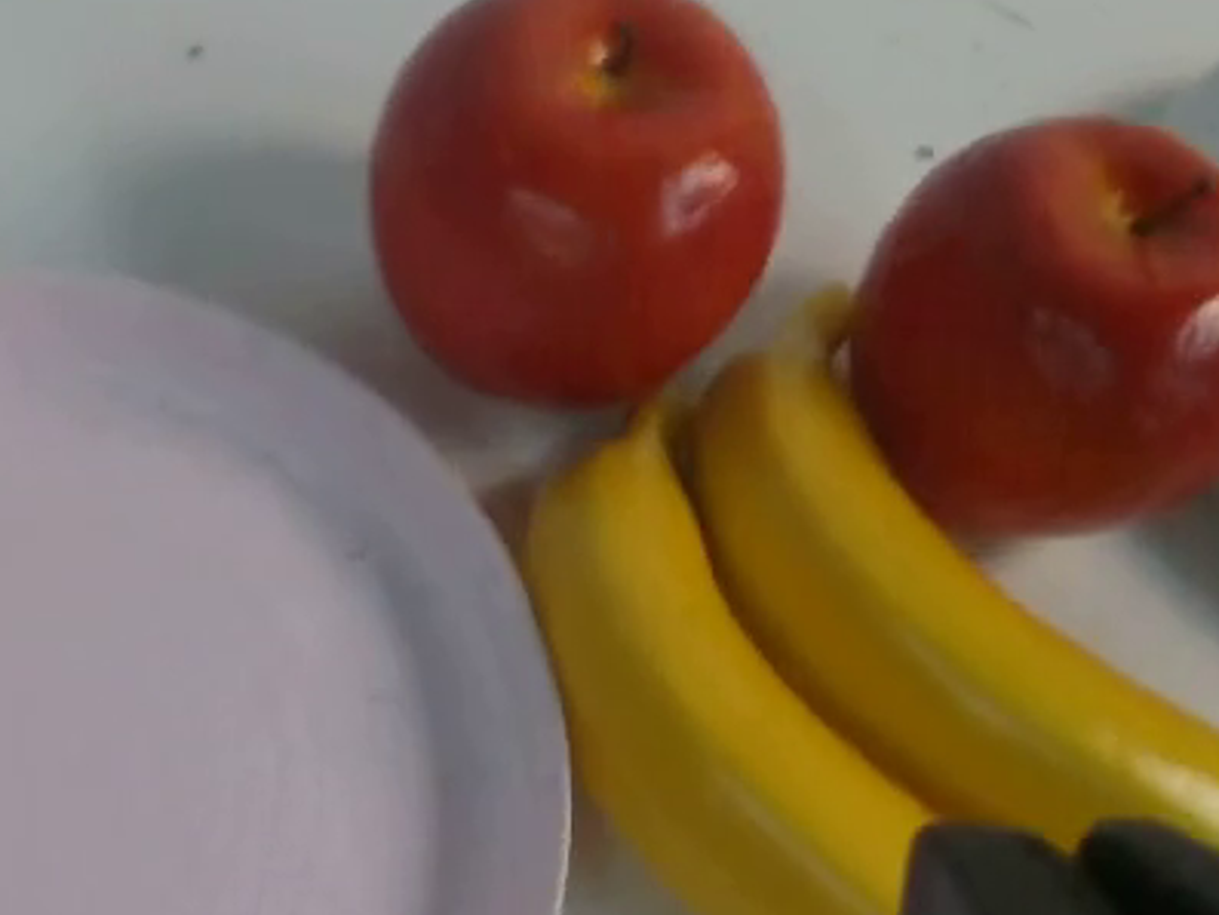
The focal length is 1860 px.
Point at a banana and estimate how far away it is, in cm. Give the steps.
Pixel: (729, 787)
Opposite edges: (613, 821), (799, 701)
Size in the image = sqrt((799 - 613)^2 + (821 - 701)^2) = 221 px
Real size ≈ 3.8 cm
Depth = focal length * real size / size in the image = 1860 * 3.8 / 221 = 32.0 cm
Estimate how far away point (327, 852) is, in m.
0.328
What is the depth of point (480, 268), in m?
0.340
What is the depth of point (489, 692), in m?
0.342
